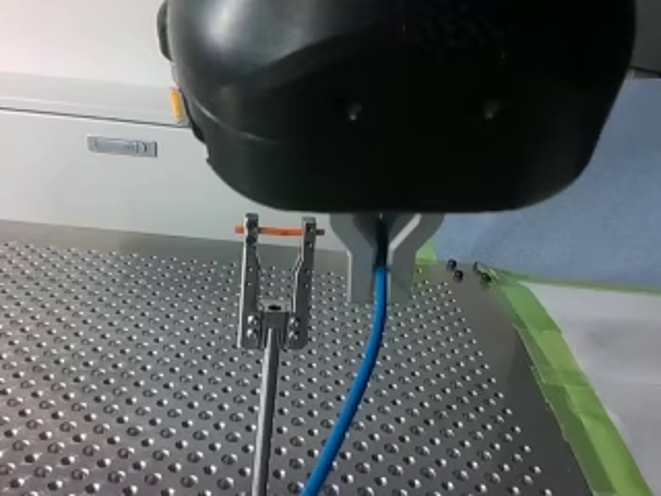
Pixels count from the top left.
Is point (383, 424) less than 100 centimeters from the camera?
Yes

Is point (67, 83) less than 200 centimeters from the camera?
Yes

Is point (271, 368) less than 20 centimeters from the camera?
No

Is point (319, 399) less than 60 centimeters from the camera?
Yes

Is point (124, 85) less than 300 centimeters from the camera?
Yes

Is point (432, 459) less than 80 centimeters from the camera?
Yes

